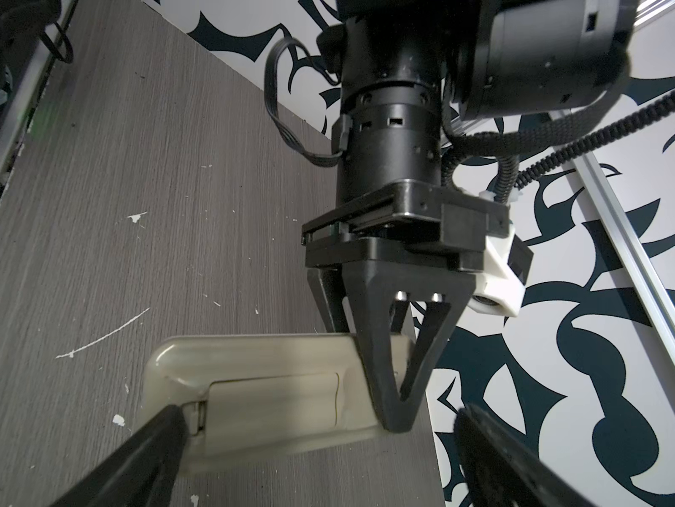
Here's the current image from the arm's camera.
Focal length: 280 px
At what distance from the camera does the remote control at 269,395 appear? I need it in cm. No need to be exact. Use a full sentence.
From the lens, the remote control at 269,395 is about 11 centimeters away.
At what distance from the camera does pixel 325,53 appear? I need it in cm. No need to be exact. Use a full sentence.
From the lens, pixel 325,53 is about 18 centimeters away.
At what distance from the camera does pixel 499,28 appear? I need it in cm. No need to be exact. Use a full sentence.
From the lens, pixel 499,28 is about 13 centimeters away.
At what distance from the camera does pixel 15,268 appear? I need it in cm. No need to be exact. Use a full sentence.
From the lens, pixel 15,268 is about 22 centimeters away.
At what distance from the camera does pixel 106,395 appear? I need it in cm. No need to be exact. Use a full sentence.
From the lens, pixel 106,395 is about 24 centimeters away.
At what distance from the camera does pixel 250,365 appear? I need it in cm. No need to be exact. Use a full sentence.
From the lens, pixel 250,365 is about 11 centimeters away.
